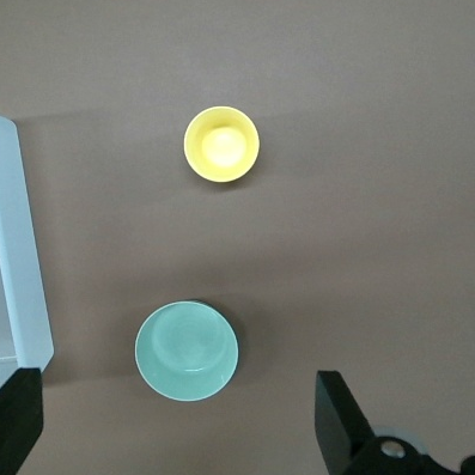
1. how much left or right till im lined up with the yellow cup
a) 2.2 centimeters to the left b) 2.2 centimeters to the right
b
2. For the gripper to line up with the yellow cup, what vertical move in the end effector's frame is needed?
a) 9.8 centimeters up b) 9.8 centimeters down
a
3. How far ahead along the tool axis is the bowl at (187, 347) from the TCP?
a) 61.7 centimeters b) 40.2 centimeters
b
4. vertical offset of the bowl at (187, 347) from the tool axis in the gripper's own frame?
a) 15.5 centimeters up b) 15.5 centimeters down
b
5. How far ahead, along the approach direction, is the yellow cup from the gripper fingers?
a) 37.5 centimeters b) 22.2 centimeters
a
